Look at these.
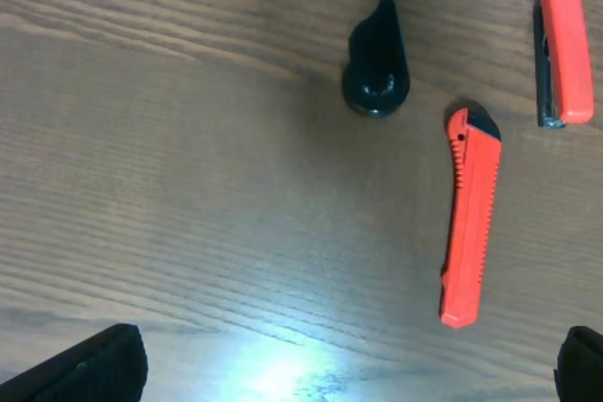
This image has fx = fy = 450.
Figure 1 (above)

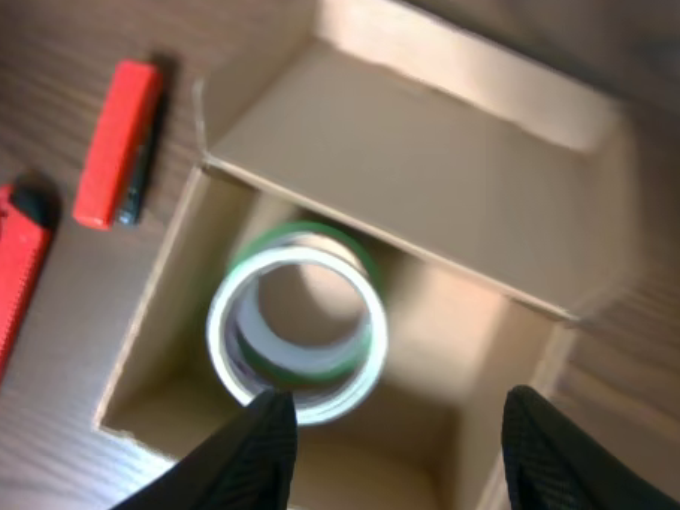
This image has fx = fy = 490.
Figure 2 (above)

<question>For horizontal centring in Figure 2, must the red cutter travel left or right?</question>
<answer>right</answer>
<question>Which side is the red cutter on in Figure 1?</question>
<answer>right</answer>
